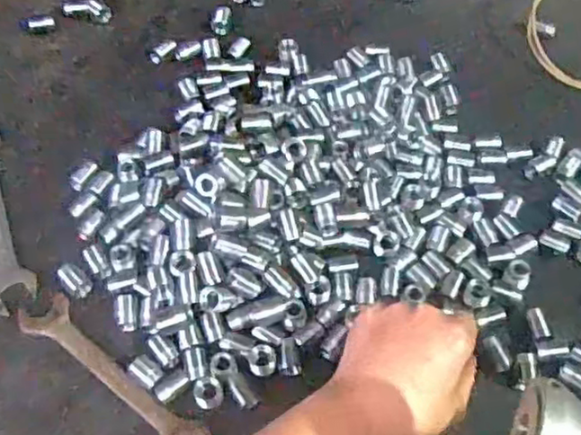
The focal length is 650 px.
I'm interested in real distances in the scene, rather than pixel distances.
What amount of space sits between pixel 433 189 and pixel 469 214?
0.124ft

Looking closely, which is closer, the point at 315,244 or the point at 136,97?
the point at 315,244

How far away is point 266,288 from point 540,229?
0.229 m

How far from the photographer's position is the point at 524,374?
17.96 inches

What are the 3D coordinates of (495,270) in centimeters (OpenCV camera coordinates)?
(15.8, 4.1, 49.9)

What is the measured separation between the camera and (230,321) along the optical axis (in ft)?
1.558

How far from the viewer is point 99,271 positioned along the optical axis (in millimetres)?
501

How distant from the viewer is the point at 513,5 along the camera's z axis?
0.699 m

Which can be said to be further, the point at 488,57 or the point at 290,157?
the point at 488,57

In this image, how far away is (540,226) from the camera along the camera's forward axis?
1.719 ft

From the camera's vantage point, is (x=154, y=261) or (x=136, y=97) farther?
(x=136, y=97)

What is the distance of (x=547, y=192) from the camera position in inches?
21.48

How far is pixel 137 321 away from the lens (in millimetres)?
479

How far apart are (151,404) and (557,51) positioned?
1.794 ft

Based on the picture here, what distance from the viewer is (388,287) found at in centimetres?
49.5

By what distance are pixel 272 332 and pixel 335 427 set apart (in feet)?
0.404

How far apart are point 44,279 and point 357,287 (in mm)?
240

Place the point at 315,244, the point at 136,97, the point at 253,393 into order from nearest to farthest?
the point at 253,393
the point at 315,244
the point at 136,97

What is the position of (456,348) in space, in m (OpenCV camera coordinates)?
(0.098, 0.078, 0.382)

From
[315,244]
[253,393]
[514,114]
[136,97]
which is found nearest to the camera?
[253,393]

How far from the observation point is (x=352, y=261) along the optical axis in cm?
50.4

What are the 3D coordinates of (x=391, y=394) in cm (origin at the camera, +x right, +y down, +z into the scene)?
(5.8, 10.1, 37.0)

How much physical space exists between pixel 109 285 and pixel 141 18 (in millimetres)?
322
